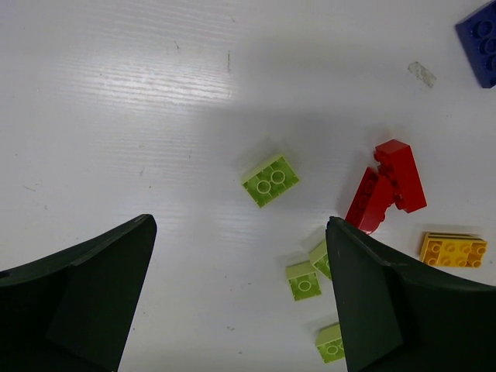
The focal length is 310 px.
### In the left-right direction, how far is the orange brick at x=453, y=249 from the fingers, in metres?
0.22 metres right

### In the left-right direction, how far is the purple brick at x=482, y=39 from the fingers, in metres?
0.20 metres right

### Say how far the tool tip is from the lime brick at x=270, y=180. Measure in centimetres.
14 centimetres

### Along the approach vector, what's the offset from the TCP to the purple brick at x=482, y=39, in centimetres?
18 centimetres

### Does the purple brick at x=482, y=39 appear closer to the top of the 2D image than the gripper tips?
yes

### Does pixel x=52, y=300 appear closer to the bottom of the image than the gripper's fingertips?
yes

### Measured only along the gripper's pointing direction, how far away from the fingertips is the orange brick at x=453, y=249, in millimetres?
68 millimetres

